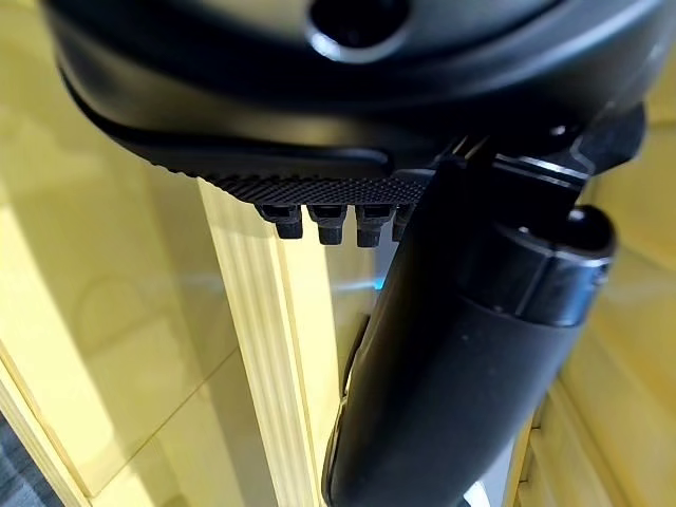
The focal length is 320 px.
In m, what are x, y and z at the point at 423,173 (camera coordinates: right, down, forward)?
(0.016, -0.022, 0.075)

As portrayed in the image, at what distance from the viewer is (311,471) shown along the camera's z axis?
34.5 cm

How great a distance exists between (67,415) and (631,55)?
0.674 meters

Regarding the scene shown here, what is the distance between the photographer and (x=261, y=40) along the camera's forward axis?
46 mm

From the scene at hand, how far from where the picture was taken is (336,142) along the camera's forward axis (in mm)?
60

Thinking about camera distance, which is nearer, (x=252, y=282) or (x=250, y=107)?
(x=250, y=107)

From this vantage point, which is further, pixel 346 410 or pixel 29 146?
pixel 29 146

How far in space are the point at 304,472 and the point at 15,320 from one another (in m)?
0.415

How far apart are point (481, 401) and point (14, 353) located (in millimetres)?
581

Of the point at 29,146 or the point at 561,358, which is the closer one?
the point at 561,358

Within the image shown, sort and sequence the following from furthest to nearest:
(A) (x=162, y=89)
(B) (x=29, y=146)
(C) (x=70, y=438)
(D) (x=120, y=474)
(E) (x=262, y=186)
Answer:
(D) (x=120, y=474)
(C) (x=70, y=438)
(B) (x=29, y=146)
(E) (x=262, y=186)
(A) (x=162, y=89)

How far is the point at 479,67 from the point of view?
4.6cm

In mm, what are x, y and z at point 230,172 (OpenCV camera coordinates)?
(-28, -21, 73)

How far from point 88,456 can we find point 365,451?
2.104 ft

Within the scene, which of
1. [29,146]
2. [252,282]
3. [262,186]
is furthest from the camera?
[29,146]

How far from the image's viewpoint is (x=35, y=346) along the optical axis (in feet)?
1.404

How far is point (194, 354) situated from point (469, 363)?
73.0 centimetres

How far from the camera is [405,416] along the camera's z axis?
72 mm

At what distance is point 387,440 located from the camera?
77 millimetres

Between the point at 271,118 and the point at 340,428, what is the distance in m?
0.079

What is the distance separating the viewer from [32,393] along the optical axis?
0.428 meters

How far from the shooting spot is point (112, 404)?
0.528 metres

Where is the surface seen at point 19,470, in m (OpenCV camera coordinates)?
(-0.602, 0.367, 0.557)
